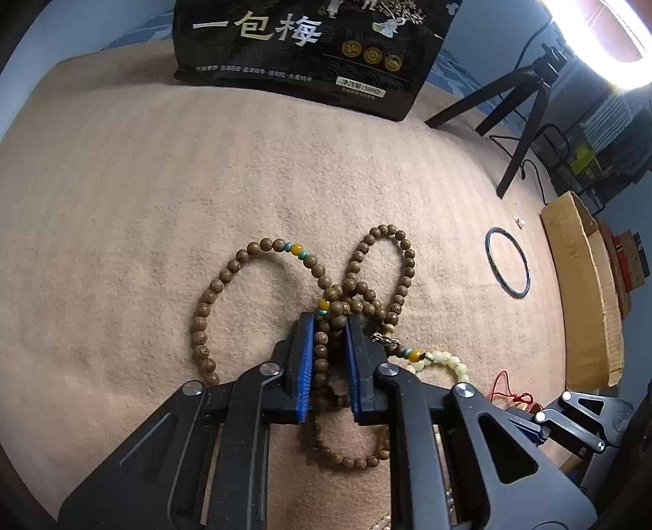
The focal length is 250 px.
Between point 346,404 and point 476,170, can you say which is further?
point 476,170

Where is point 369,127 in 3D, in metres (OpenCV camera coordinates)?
(0.038, -0.115, 0.201)

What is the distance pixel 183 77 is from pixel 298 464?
0.302 m

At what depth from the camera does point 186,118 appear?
14.8 cm

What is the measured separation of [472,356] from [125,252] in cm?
21.8

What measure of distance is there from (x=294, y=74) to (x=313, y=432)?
10.13 inches

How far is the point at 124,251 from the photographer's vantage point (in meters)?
0.102

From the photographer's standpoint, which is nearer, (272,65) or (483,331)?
(483,331)

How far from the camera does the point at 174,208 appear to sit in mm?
120

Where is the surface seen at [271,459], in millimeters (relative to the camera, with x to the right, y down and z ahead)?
(-26, 93, 86)

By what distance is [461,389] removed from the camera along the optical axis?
0.064m

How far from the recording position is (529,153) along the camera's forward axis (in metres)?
0.384

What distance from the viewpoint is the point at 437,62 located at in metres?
0.501

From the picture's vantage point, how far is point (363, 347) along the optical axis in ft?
0.302

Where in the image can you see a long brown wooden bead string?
[228,277]

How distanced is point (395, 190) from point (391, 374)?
0.446 feet

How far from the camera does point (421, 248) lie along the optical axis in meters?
0.160

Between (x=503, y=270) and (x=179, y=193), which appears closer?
(x=179, y=193)
